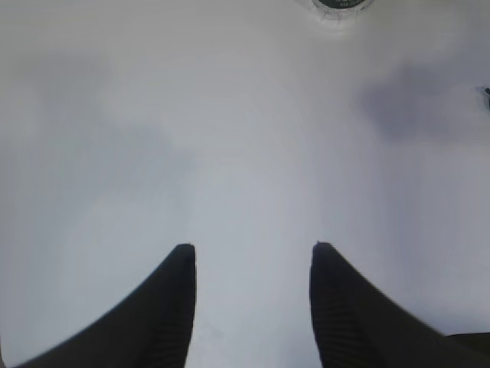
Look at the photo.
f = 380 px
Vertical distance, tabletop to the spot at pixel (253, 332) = 0.000 m
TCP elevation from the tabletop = 0.239 m
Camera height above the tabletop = 0.360 m
